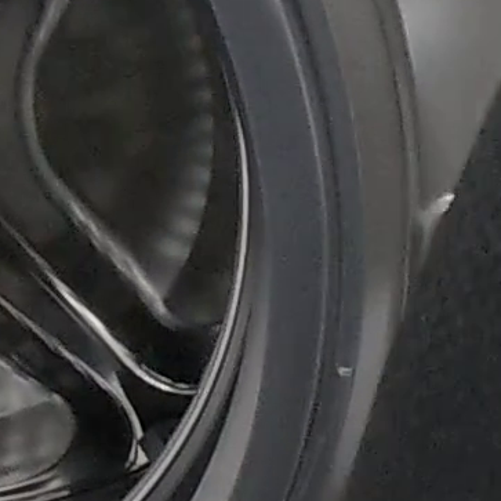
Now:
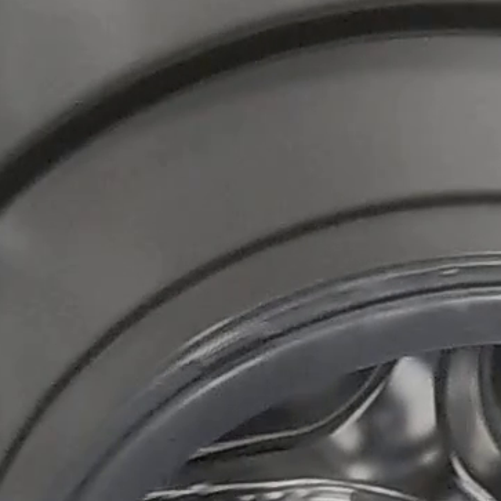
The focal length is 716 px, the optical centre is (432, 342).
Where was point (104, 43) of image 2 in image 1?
out of view
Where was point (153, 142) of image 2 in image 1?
out of view
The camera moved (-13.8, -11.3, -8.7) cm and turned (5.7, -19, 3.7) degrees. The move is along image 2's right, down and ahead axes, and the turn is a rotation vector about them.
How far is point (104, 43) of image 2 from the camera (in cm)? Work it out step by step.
Same point in image 1: out of view, so can't triangulate
Depth by eye: about 15.5 cm
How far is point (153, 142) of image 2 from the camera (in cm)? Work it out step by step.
Same point in image 1: out of view, so can't triangulate
Depth by eye: about 17.0 cm
